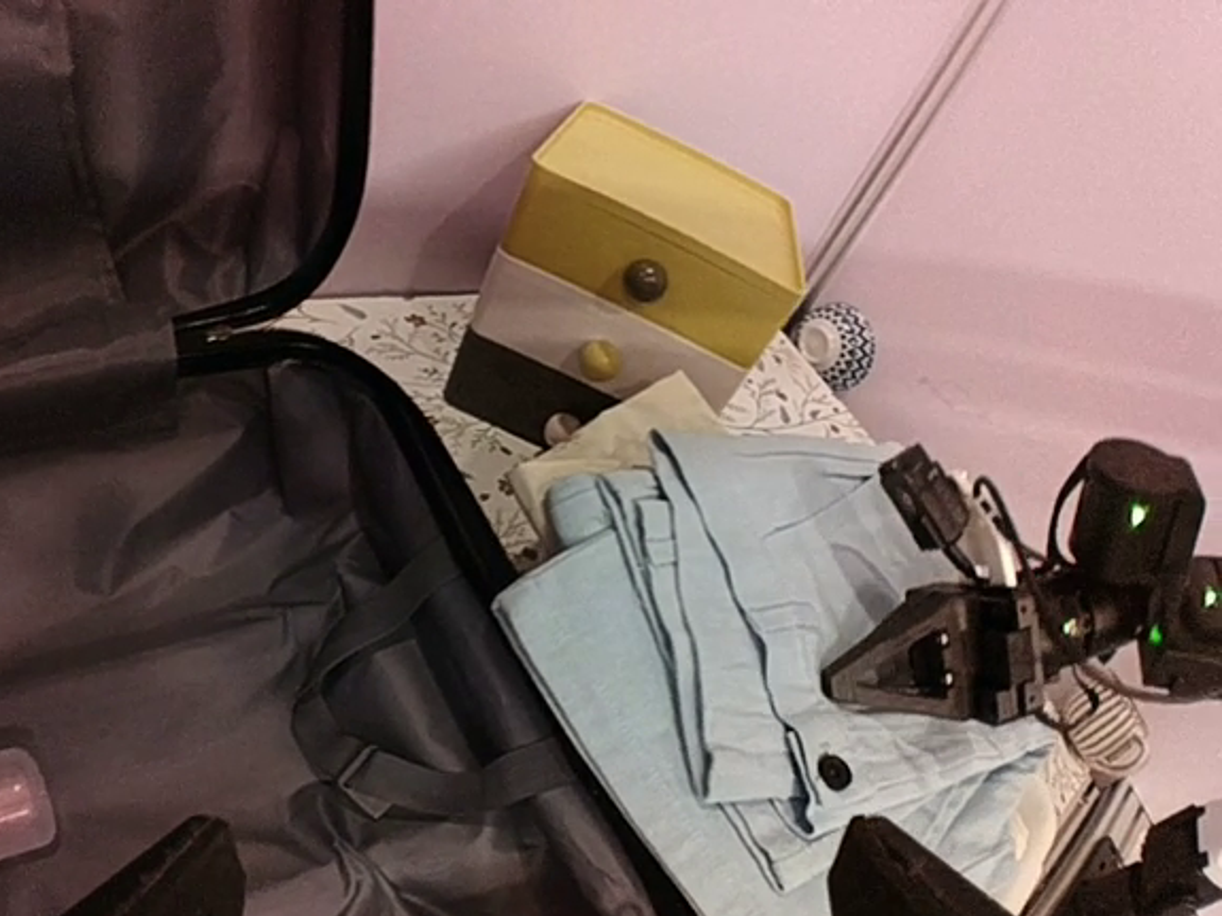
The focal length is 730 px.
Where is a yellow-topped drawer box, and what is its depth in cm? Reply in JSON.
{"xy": [649, 260], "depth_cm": 44.5}
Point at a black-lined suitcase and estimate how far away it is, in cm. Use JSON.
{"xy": [181, 557], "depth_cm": 39.5}
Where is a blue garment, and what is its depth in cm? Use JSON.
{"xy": [719, 572], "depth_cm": 35.3}
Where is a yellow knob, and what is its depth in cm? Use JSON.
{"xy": [600, 362], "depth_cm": 49.2}
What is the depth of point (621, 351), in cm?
49.7
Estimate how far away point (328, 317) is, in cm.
59.4
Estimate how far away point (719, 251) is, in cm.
43.3
